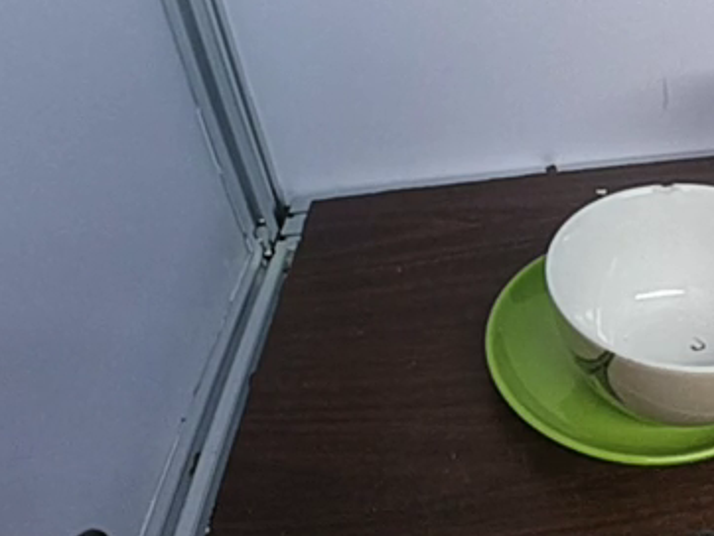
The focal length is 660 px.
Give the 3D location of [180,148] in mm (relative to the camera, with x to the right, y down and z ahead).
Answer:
(-116, -77, 422)

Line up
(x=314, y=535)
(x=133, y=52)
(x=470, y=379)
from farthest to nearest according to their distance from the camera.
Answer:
(x=133, y=52), (x=470, y=379), (x=314, y=535)

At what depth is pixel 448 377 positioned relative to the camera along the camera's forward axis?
1.038 ft

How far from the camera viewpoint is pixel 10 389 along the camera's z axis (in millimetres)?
245

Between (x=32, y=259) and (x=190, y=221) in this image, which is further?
(x=190, y=221)

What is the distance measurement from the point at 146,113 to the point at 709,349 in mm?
334

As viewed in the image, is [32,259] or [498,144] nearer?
[32,259]

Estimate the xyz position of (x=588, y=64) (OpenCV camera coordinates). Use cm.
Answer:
(16.0, -14.0, 42.4)

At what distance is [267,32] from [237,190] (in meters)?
0.119

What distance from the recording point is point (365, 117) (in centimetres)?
47.2

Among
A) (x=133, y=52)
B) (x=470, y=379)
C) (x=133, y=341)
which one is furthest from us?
(x=133, y=52)

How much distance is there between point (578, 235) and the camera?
0.275m

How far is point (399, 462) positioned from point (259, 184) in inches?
10.90

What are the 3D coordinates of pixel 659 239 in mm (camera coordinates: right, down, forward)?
(139, -12, 283)

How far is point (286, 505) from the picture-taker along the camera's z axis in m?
0.275

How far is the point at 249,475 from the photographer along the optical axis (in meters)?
0.294

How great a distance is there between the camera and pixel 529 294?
1.066 ft

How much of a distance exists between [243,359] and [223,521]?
110mm

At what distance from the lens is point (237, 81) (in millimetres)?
458

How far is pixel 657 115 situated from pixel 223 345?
1.115ft

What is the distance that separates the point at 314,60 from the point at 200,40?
3.22 inches

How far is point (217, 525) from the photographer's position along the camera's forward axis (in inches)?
10.76

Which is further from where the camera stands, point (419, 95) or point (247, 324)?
point (419, 95)
